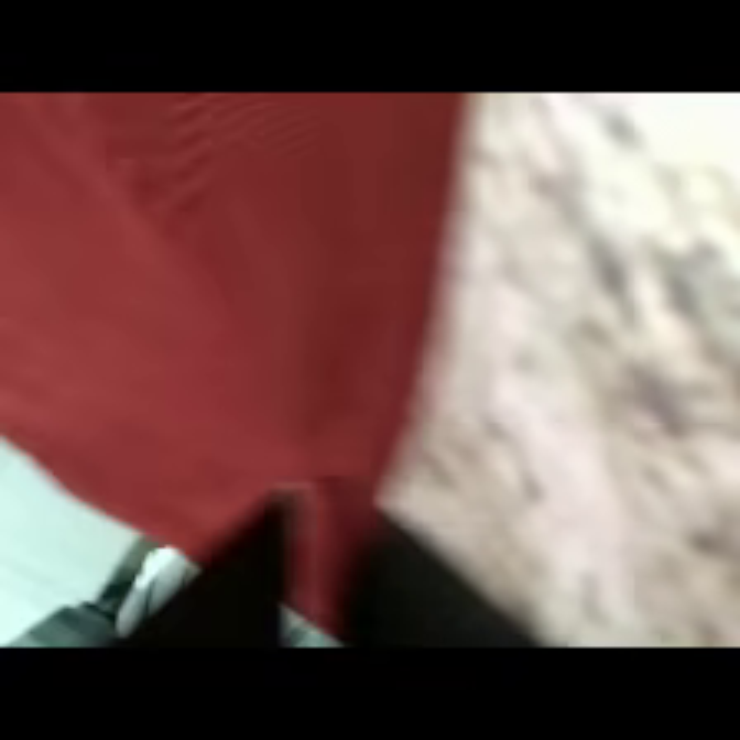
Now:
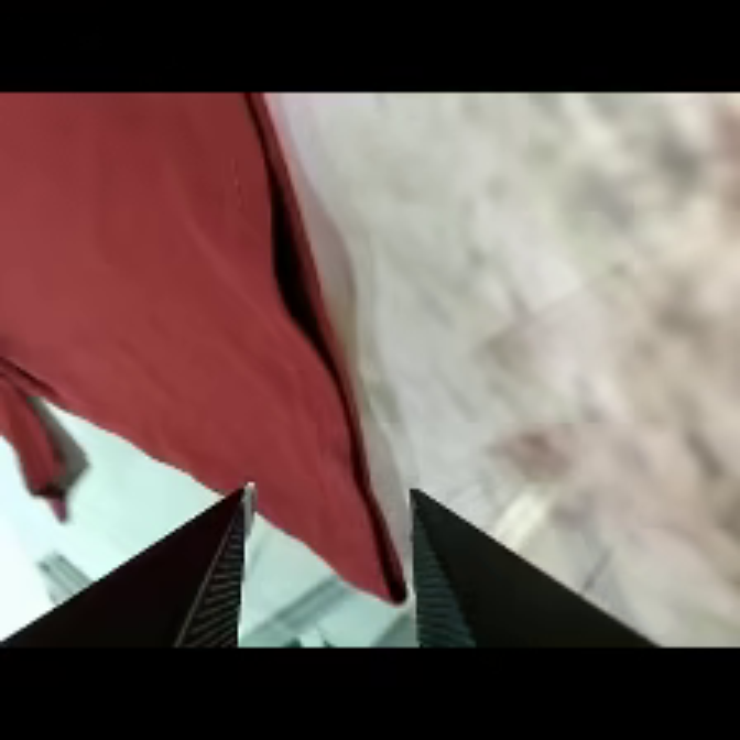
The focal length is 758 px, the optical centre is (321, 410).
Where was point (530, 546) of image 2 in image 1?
[681, 590]
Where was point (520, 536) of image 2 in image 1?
[666, 577]
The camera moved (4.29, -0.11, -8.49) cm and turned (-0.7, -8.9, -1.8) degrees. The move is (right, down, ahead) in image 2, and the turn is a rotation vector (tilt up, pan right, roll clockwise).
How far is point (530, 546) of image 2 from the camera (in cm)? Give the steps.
In image 1: (681, 590)
Lens distortion: small
With the camera's turn undone = (681, 590) rotated by (0.7, 8.9, 1.8) degrees = (830, 611)
Shift in x = 830 - 530 = 300 px
Pixels from centre = 830 - 321 = 509 px
Depth = (focal length * move right - pixels from centre * move ahead) / shift = (758 * 4.29 - 509 * (-8.49)) / 300 = (3251.82 - (-4321.41)) / 300 = 7573.23 / 300 = 25.2 cm
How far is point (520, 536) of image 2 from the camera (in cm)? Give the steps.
In image 1: (666, 577)
Lens distortion: small
With the camera's turn undone = (666, 577) rotated by (0.7, 8.9, 1.8) degrees = (813, 595)
Shift in x = 813 - 520 = 293 px
Pixels from centre = 813 - 321 = 492 px
Depth = (focal length * move right - pixels from centre * move ahead) / shift = (758 * 4.29 - 492 * (-8.49)) / 293 = (3251.82 - (-4177.08)) / 293 = 7428.9 / 293 = 25.4 cm
